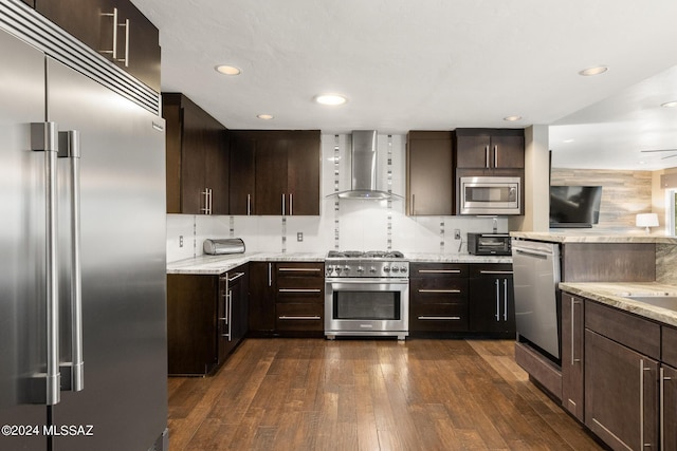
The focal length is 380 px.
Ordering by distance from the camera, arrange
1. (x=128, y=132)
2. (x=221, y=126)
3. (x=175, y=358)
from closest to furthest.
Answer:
1. (x=128, y=132)
2. (x=175, y=358)
3. (x=221, y=126)

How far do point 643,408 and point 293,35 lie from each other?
251 cm

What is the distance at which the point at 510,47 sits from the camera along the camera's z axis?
2244 mm

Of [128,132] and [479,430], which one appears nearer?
[128,132]

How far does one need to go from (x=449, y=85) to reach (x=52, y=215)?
2.67 m

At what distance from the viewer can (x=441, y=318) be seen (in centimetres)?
407

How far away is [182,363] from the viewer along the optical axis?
3016 mm

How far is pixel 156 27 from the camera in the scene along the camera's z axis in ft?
6.64

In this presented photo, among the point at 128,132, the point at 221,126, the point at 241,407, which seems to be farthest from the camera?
the point at 221,126

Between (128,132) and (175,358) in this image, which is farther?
(175,358)

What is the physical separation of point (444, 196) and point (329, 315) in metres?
1.87

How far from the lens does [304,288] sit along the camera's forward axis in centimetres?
411

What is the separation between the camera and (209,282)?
9.91 ft

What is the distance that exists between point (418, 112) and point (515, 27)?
1.63m

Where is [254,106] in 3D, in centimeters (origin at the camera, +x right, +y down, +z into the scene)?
(-76, -109, 347)

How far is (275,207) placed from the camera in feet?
14.5

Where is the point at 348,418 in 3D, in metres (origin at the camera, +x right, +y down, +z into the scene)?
(0.06, 1.21, 2.39)

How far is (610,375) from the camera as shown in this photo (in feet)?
6.34

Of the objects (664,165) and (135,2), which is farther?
(664,165)

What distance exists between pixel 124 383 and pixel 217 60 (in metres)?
1.95

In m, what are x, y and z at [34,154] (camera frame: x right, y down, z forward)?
(-0.80, -0.19, 1.01)

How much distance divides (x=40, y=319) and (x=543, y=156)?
4383 mm

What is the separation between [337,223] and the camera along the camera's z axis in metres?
4.71
